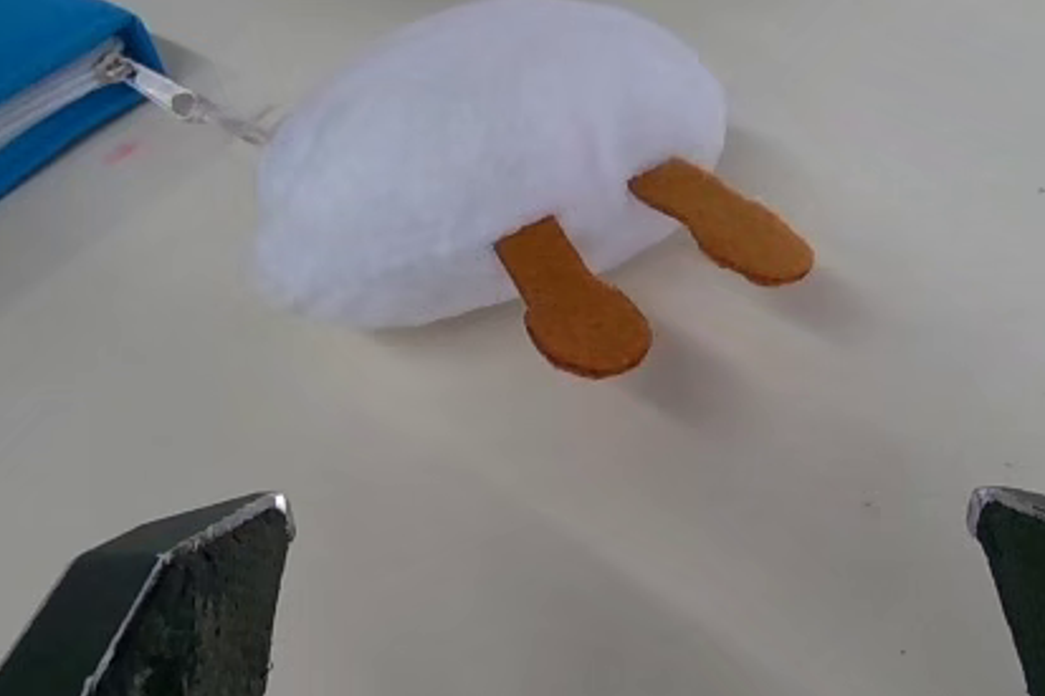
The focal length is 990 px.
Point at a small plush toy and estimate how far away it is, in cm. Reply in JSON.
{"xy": [522, 140], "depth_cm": 17.5}
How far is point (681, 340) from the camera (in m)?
0.18
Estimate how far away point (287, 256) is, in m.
0.19
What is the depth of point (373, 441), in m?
0.17
